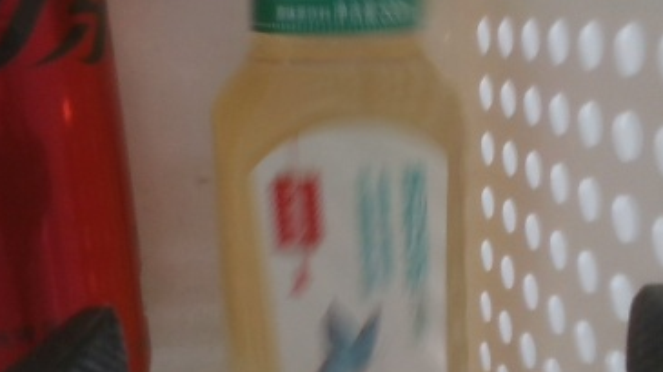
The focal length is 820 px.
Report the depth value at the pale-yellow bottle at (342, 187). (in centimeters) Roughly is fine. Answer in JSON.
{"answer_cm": 17}
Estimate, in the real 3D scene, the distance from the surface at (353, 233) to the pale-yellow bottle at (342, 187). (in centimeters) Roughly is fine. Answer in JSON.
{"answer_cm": 1}
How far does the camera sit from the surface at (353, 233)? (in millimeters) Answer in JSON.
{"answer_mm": 175}
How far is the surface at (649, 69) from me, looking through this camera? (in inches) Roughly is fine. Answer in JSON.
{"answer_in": 7}
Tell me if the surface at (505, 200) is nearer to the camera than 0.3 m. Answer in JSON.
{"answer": true}
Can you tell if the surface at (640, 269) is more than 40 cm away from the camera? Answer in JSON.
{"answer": false}
